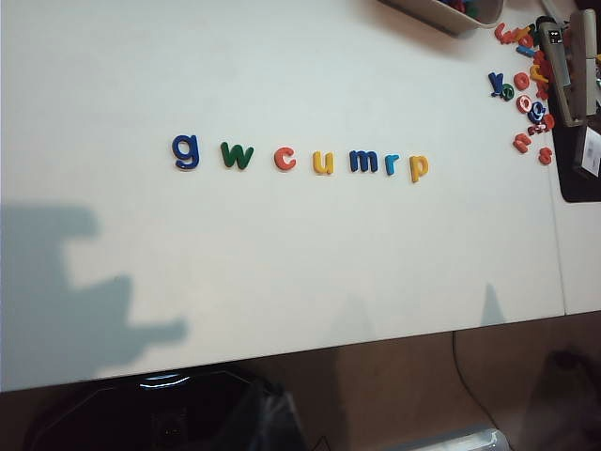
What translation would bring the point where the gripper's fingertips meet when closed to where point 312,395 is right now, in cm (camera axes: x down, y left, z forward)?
(39.1, -1.9, 99.4)

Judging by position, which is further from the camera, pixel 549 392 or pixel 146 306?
pixel 549 392

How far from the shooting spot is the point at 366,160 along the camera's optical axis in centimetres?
48.6

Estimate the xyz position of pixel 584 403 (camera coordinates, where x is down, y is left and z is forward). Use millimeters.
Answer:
(619, -966, 1492)

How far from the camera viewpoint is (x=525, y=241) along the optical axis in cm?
57.8

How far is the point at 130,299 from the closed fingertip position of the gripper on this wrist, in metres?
0.32

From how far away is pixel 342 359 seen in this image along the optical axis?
1.13 m

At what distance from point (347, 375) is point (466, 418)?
1.408ft

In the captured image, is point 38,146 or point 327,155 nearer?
point 38,146

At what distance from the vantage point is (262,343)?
417 mm

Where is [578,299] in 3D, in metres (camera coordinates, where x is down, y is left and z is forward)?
(0.103, -0.384, 0.608)

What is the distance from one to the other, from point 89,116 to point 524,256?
538 millimetres

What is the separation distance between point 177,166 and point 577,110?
1.866ft

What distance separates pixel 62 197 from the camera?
0.36 m

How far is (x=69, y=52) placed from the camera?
37.8 centimetres

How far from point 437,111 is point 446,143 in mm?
42

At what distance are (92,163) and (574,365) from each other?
65.81 inches

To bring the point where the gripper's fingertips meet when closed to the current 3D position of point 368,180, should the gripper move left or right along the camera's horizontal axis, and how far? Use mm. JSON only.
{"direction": "right", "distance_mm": 78}

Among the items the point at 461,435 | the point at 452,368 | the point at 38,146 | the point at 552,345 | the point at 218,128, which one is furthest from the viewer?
the point at 552,345

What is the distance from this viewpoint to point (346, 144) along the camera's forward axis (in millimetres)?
483

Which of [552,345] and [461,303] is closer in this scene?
[461,303]

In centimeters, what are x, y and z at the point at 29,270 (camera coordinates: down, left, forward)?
(3.5, 22.6, 34.7)

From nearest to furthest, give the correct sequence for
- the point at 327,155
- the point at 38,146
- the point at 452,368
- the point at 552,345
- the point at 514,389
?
the point at 38,146
the point at 327,155
the point at 452,368
the point at 514,389
the point at 552,345

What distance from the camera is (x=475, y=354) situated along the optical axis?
4.330 ft

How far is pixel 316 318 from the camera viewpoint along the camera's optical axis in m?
0.44

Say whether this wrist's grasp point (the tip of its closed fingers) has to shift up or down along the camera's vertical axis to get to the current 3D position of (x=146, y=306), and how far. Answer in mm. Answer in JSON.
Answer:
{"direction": "down", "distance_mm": 33}

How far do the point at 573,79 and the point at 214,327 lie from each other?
1.975ft
